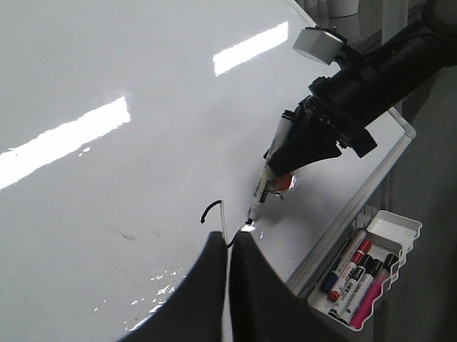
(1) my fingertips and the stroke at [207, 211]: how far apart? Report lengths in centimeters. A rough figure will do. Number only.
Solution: 27
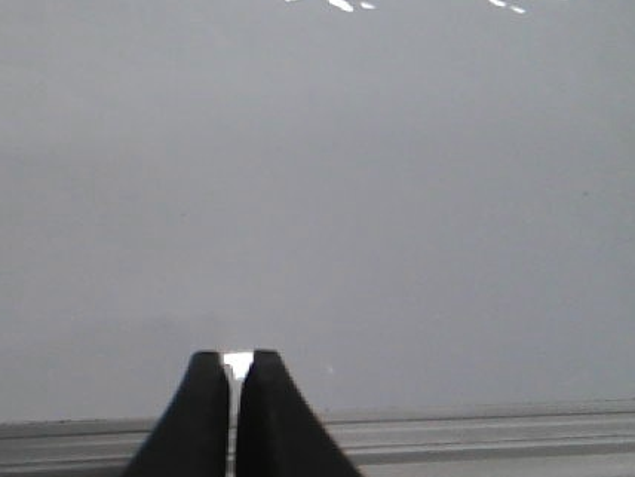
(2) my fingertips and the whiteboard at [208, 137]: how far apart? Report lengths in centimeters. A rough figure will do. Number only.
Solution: 7
